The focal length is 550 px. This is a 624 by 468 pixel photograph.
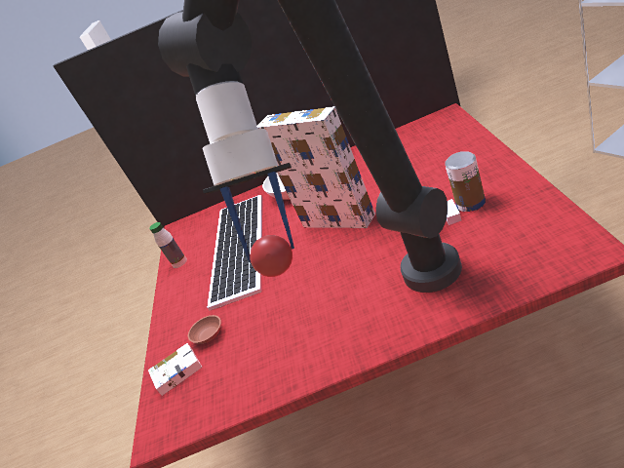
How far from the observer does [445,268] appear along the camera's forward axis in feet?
3.362

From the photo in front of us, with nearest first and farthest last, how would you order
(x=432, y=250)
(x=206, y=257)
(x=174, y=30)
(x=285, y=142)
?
(x=174, y=30) → (x=432, y=250) → (x=285, y=142) → (x=206, y=257)

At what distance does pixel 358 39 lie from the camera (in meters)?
1.493

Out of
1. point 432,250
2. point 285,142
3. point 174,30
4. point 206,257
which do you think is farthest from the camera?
point 206,257

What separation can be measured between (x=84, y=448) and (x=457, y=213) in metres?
1.605

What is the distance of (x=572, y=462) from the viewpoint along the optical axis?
1295 millimetres

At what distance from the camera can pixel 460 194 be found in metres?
1.164

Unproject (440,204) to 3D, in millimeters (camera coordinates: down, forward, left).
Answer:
(-54, 969, -231)

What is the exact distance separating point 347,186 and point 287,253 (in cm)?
50.3

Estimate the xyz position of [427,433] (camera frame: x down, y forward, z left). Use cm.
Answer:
(55.9, 151.0, -32.4)

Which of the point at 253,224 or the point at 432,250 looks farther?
the point at 253,224

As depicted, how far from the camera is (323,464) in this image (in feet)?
5.127

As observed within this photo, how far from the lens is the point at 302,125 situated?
46.07 inches

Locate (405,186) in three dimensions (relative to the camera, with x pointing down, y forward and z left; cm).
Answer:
(-8.1, 91.9, -15.8)

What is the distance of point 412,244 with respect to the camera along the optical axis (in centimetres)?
100.4

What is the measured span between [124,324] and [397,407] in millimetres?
1431

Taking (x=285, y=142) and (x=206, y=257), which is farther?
(x=206, y=257)

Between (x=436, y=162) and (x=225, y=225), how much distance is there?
598 mm

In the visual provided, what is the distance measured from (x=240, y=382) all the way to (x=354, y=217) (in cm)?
46.4

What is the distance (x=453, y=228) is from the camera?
1165 mm

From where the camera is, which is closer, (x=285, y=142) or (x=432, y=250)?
(x=432, y=250)

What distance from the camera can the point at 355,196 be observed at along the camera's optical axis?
124.2 centimetres

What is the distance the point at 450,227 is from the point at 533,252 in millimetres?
201
